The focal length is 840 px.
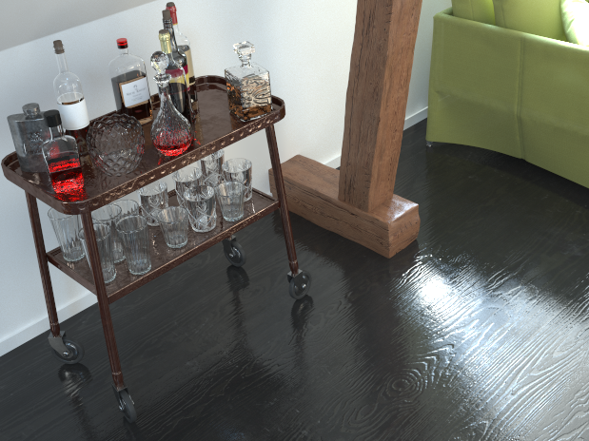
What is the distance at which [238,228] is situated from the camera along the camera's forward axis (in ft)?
8.41

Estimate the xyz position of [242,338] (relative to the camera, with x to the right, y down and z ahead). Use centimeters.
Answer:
(-17, 38, 273)

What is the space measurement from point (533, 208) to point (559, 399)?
104 centimetres

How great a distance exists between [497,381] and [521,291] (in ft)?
1.50

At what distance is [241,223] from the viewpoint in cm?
256

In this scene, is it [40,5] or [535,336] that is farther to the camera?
[535,336]

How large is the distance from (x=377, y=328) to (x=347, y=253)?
0.44 meters

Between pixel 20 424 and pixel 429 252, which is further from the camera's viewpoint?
pixel 429 252

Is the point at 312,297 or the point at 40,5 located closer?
the point at 40,5

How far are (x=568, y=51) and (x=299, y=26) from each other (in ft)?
3.30

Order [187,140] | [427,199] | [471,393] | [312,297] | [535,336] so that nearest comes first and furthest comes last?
[187,140] < [471,393] < [535,336] < [312,297] < [427,199]

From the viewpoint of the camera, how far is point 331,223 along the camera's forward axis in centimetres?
320

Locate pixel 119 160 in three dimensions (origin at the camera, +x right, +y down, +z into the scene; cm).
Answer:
(-45, -15, 216)

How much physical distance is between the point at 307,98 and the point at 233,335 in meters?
1.09

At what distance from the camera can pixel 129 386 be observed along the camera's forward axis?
259 centimetres

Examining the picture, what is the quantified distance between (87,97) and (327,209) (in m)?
1.00

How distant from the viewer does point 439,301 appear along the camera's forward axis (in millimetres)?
2821

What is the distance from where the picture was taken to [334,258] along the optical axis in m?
3.07

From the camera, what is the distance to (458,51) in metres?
3.43

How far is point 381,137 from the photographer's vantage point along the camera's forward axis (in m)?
2.86

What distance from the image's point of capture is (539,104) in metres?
3.26

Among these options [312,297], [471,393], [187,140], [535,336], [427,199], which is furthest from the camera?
[427,199]

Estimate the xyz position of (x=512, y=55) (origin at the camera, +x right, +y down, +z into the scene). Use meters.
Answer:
(0.85, -0.64, 3.25)
